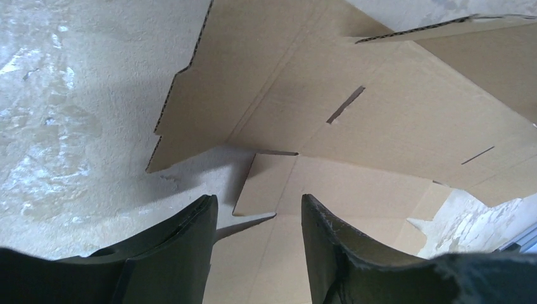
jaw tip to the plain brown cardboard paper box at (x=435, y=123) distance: 152 millimetres
